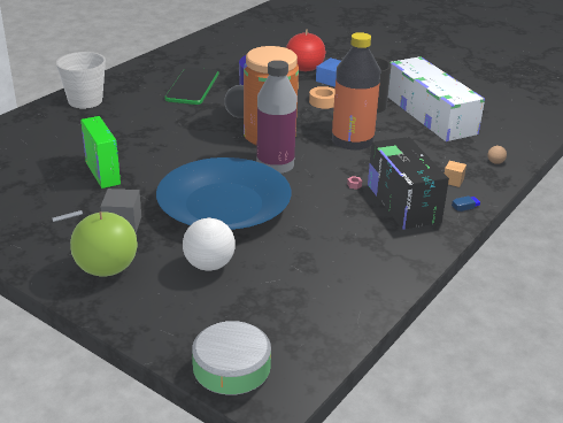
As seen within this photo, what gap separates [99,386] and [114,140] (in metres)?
1.00

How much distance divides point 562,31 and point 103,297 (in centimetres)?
125.8

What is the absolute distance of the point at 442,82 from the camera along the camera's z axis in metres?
1.37

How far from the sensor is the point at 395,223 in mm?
1129

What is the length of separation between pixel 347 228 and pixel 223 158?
9.19 inches

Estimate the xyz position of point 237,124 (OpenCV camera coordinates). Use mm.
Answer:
(-75, -148, 1365)

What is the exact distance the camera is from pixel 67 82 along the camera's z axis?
1369 millimetres

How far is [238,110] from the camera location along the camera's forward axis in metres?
1.35

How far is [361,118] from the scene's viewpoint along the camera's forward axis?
1271mm

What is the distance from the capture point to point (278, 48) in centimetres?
127.3

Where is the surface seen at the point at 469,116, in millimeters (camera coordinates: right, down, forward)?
(310, -157, 1325)

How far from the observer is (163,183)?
3.800 feet

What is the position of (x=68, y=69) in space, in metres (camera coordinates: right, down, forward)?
(-0.362, -0.241, 1.352)

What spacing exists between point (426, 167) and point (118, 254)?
1.437ft

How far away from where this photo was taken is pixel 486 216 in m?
1.15

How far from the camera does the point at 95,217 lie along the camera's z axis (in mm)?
988
